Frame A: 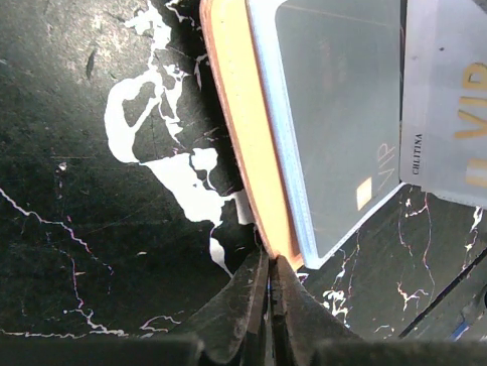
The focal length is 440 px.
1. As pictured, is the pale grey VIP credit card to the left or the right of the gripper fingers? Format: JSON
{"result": "right"}
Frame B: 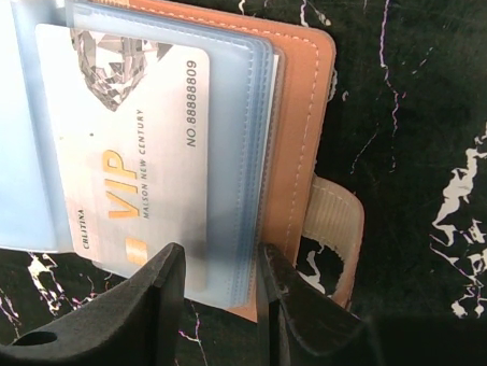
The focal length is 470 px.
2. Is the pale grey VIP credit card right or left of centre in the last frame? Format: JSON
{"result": "left"}
